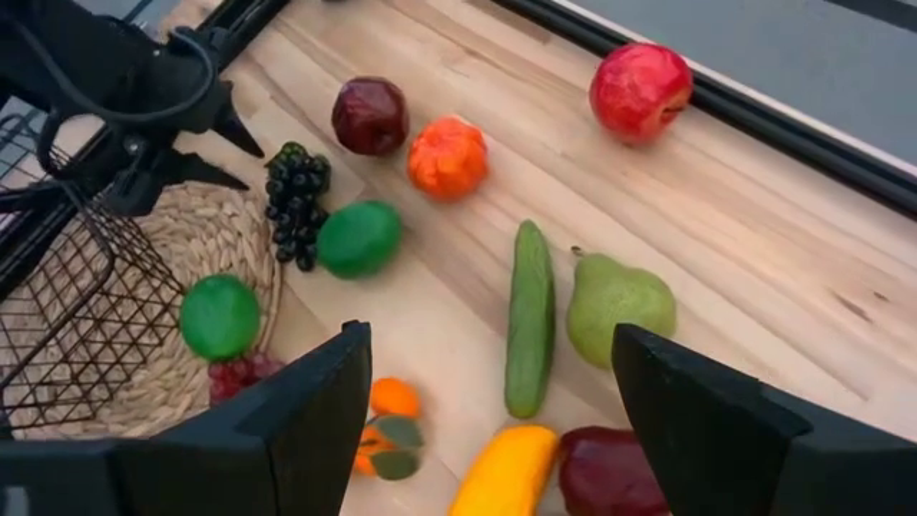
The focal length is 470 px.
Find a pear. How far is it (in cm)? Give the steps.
Position in the image: (622, 294)
Edge pixels: (568, 305), (675, 317)
Apparent span = √((675 - 568)² + (317 - 305)²) = 108 px
Actual span ≈ 7.5 cm
Distance from the camera = focal length × actual span / apparent span = 470 × 7.5 / 108 = 32.6 cm
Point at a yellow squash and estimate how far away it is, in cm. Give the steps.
Position in the image: (502, 489)
Edge pixels: (475, 463), (543, 488)
Apparent span = √((543 - 475)² + (488 - 463)²) = 72 px
Actual span ≈ 5.2 cm
Distance from the camera = focal length × actual span / apparent span = 470 × 5.2 / 72 = 33.9 cm
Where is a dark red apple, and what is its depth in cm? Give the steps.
Position in the image: (641, 88)
Edge pixels: (607, 56), (671, 120)
Apparent span = √((671 - 607)² + (120 - 56)²) = 91 px
Actual span ≈ 7.5 cm
Distance from the camera = focal length × actual span / apparent span = 470 × 7.5 / 91 = 38.7 cm
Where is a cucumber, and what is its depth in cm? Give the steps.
Position in the image: (530, 336)
Edge pixels: (525, 418), (538, 229)
Apparent span = √((538 - 525)² + (418 - 229)²) = 189 px
Actual span ≈ 15.8 cm
Distance from the camera = focal length × actual span / apparent span = 470 × 15.8 / 189 = 39.3 cm
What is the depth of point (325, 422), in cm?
7.6
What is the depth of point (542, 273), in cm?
38.8
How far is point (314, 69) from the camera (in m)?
0.579
